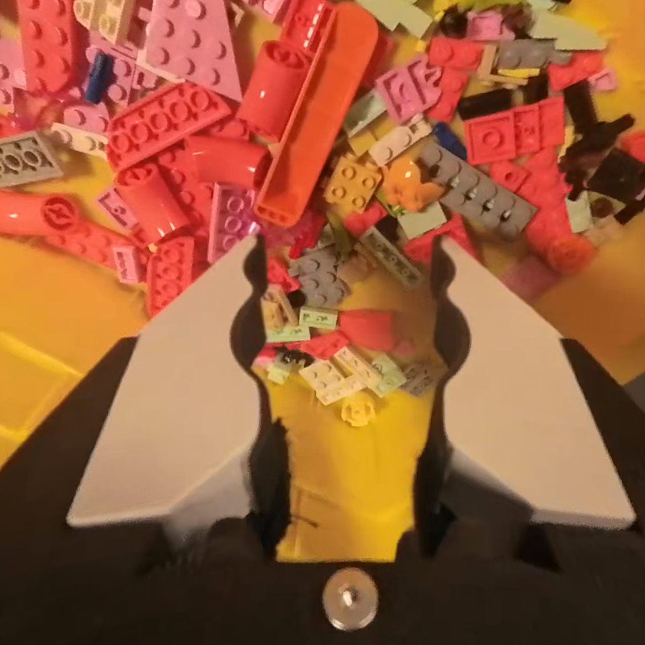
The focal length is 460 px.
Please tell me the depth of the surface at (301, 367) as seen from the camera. About 0.218 metres
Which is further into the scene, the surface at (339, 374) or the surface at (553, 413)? The surface at (339, 374)
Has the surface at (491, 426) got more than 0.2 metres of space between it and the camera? Nope
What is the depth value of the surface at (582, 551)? About 0.059 metres
